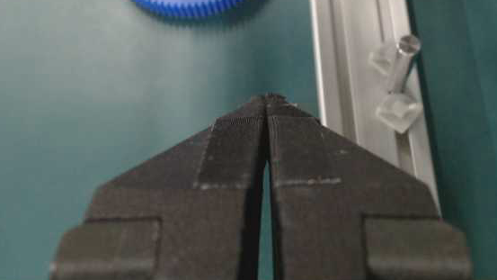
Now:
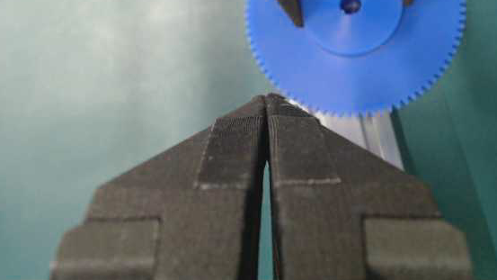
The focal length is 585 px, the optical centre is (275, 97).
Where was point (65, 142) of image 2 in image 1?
[75, 140]
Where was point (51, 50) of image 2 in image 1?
[64, 30]
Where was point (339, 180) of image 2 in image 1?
on the gripper
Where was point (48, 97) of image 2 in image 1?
[59, 85]
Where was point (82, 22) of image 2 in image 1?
[99, 1]
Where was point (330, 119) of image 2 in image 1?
hidden
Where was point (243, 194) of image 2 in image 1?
on the gripper
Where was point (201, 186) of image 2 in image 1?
on the gripper
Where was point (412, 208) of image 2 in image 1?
on the gripper
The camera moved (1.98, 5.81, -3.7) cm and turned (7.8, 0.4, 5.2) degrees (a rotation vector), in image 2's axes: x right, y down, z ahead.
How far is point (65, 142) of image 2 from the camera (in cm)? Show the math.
Same point in image 1: (75, 140)
Lens distortion: small
Without the rotation = (75, 140) rotated by (-7.8, -0.4, -5.2) degrees = (75, 240)
Parallax in y = 240 - 142 = 98 px
Pixels from centre = 240 - 97 = 143 px
Depth = (focal length * move down - pixels from centre * move ahead) / parallax = (585 * 5.81 - 143 * (-3.7)) / 98 = (3398.85 - (-529.1)) / 98 = 3927.95 / 98 = 40.1 cm
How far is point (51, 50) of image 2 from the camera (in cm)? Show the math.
Same point in image 1: (64, 30)
Lens distortion: small
Without the rotation = (64, 30) rotated by (-7.8, -0.4, -5.2) degrees = (59, 129)
Parallax in y = 129 - 50 = 79 px
Pixels from centre = 129 - 97 = 32 px
Depth = (focal length * move down - pixels from centre * move ahead) / parallax = (585 * 5.81 - 32 * (-3.7)) / 79 = (3398.85 - (-118.4)) / 79 = 3517.25 / 79 = 44.5 cm
